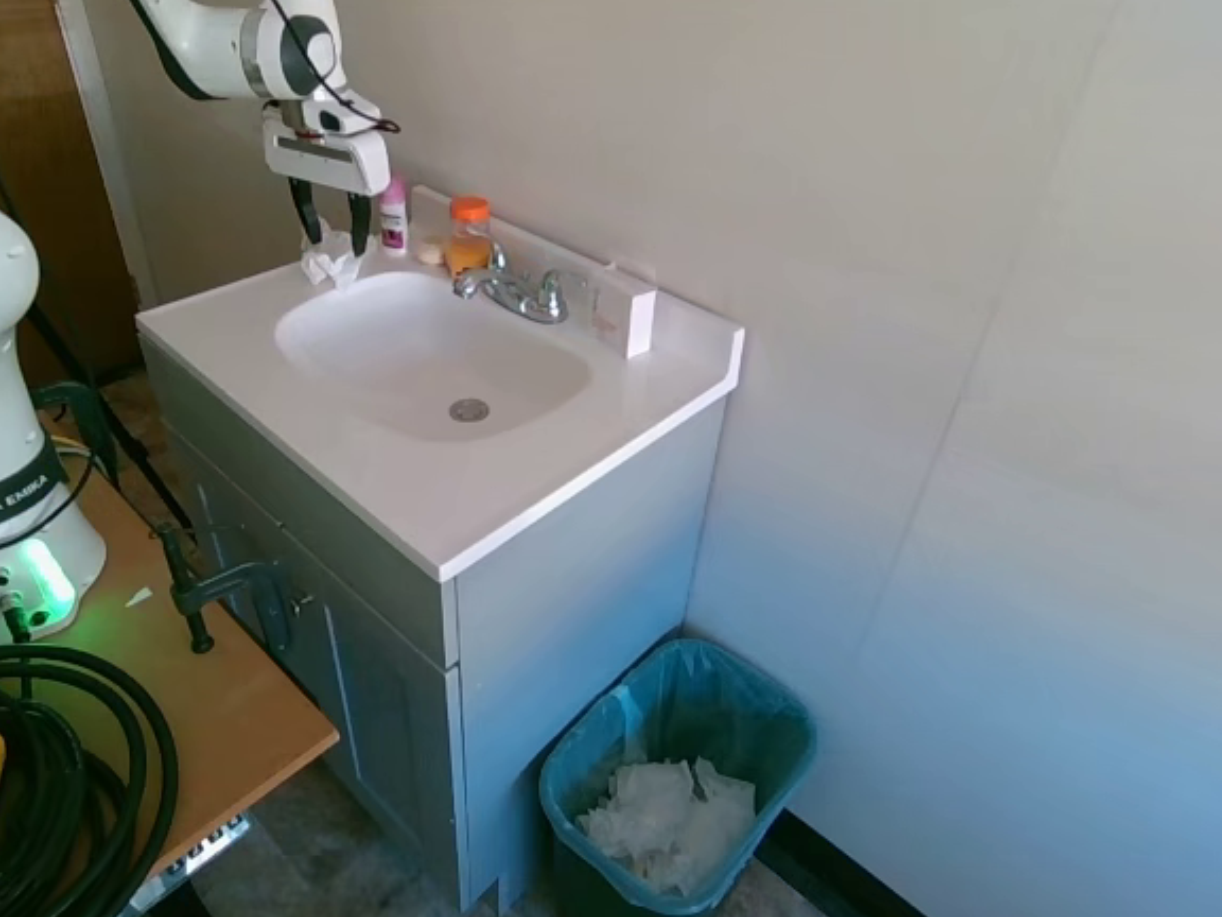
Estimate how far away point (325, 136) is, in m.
1.04
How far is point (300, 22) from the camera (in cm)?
91.8
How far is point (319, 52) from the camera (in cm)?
94.5
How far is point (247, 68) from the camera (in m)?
0.92
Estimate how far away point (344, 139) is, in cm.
102.8
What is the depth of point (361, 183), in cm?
105.9
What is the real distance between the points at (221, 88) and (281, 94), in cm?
6.8
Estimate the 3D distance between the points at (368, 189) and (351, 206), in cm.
5.6
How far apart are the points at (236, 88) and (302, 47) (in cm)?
9.2
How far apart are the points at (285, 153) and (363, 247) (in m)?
0.16
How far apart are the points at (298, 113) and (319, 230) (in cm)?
19.4
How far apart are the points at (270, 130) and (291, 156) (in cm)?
4.4
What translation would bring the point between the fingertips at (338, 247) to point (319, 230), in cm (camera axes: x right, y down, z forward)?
-3.1, -2.7, 1.3
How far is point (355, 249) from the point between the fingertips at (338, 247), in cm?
5.0
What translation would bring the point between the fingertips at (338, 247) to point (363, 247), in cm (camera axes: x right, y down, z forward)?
4.2, 0.5, -2.7
